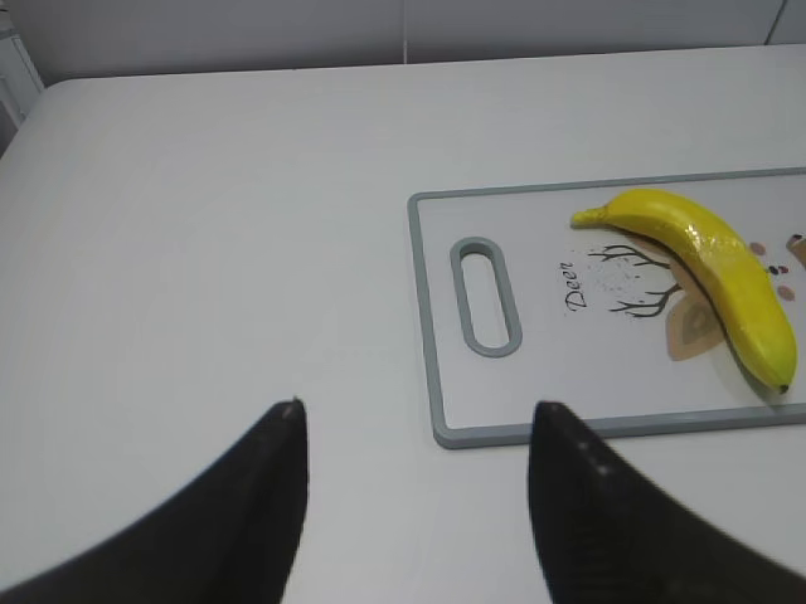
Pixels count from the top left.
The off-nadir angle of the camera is 40 deg.
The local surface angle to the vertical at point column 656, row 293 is 89 deg.
